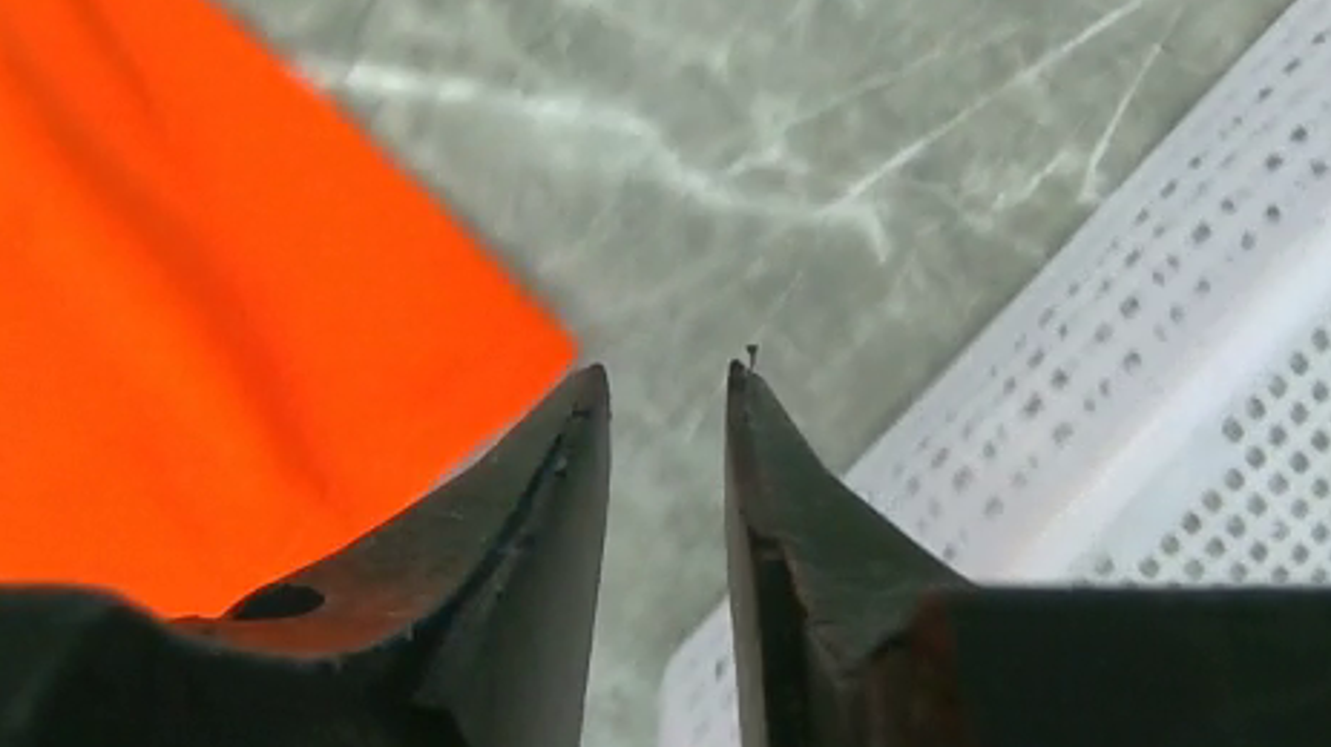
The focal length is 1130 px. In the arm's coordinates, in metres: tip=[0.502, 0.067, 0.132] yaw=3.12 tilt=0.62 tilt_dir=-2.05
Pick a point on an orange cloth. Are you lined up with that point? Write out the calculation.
Orange cloth: at (116, 320)
Spot straight below the gripper: (528, 176)
Gap right in the picture ≈ -0.091 m
Gap up in the picture ≈ -0.024 m
Picture right, in the arm's axes = (cos(yaw), sin(yaw)) = (cos(3.12), sin(3.12)) = (-1.000, 0.022)
Picture up, in the arm's axes = (-sin(yaw), cos(yaw)) = (-0.022, -1.000)
Move = gap right * picture right + gap up * picture up = -0.091 * (-1.000, 0.022) + (-0.024) * (-0.022, -1.000) = (0.092, 0.022) m
Goal = tip + move = (0.502, 0.067) + (0.092, 0.022) = (0.594, 0.089) m
Length of the move = sqrt(0.092^2 + 0.022^2) = 0.095 m
Lined up (within 0.02 m)? 0.095 >= 0.02, so no
